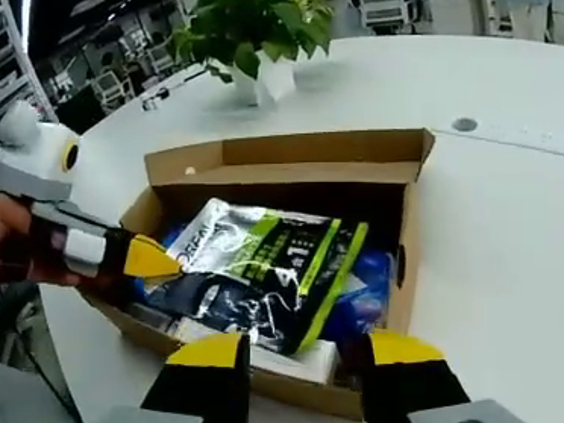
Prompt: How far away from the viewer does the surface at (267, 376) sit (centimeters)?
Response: about 17.7 centimeters

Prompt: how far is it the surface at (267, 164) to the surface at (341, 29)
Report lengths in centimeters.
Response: about 475.6 centimeters

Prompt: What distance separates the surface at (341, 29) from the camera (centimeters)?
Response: about 425.1 centimeters

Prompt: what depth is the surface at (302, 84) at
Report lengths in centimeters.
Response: about 74.6 centimeters

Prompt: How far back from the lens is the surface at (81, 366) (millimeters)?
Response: about 294 millimeters

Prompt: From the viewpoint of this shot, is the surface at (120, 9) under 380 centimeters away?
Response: no

